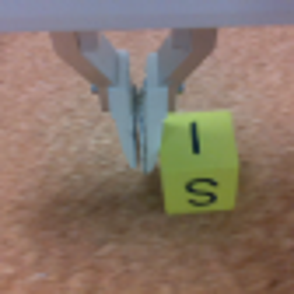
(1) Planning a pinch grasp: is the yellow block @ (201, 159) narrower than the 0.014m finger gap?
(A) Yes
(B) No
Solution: (B) No
